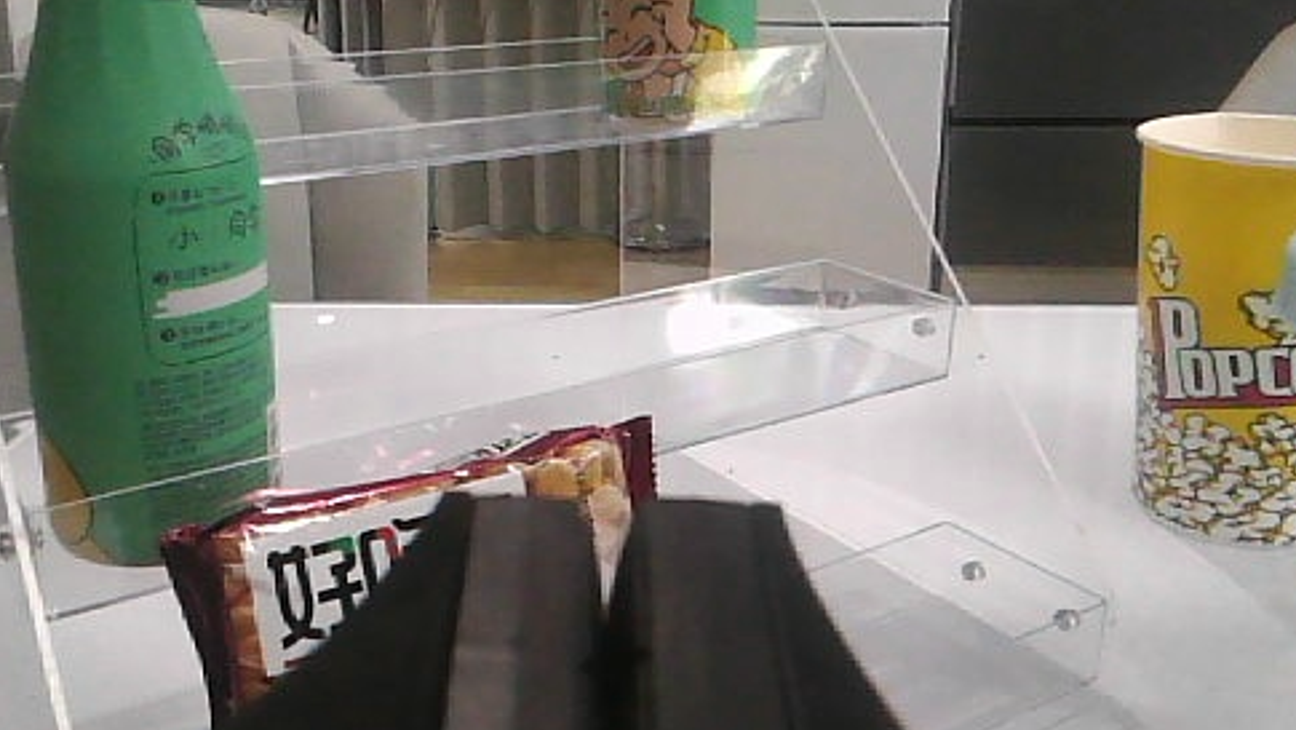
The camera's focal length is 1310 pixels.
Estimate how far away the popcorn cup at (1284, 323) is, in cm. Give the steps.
Actual size ≈ 19.5 cm
Opposite edges: (1274, 544), (1294, 120)
Apparent size = √((1294 - 1274)² + (544 - 120)²) = 424 px
Distance = focal length × actual size / apparent size = 1310 × 19.5 / 424 = 60.2 cm
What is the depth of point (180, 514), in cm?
35.5
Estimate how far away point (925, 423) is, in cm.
73.5
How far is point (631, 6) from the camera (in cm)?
52.1
